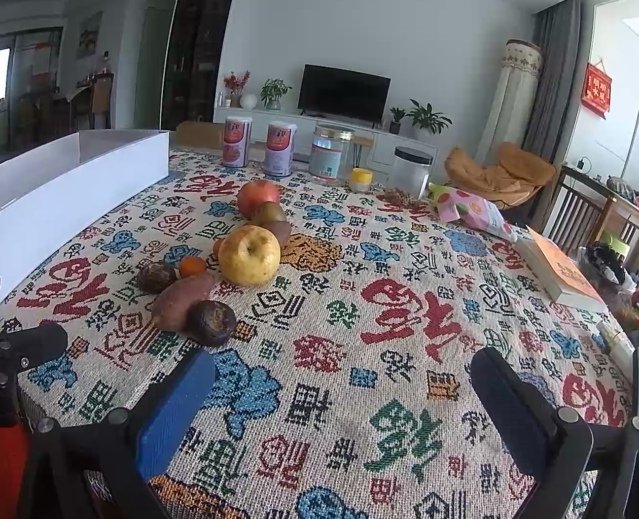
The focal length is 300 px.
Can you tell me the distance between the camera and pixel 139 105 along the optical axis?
3.648m

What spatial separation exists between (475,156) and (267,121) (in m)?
2.086

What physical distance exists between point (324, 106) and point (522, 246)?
272.9 centimetres

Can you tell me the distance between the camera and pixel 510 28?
6.257 ft

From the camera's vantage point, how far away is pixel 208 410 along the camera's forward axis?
193mm

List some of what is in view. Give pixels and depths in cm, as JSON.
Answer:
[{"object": "orange book", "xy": [560, 273], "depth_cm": 40.2}, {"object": "yellow apple", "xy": [249, 255], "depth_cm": 30.0}, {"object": "snack bag", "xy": [472, 214], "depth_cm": 55.9}]

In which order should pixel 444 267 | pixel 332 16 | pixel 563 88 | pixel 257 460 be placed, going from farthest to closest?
pixel 332 16 > pixel 563 88 > pixel 444 267 > pixel 257 460

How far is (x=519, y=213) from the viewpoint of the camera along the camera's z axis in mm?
2144

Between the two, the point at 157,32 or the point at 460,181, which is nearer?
the point at 460,181

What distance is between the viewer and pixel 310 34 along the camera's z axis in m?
2.449

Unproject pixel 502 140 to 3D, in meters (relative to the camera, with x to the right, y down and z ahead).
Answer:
(1.635, -1.088, 2.231)

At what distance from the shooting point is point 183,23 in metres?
2.419

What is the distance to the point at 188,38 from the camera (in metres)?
2.524

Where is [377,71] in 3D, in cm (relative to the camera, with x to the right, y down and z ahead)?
(53.1, -183.3, 250.4)

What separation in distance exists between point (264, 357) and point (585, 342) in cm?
44.1

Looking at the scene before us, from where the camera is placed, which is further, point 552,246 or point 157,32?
point 157,32

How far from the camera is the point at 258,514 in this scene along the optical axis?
0.442ft

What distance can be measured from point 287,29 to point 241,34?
0.504m
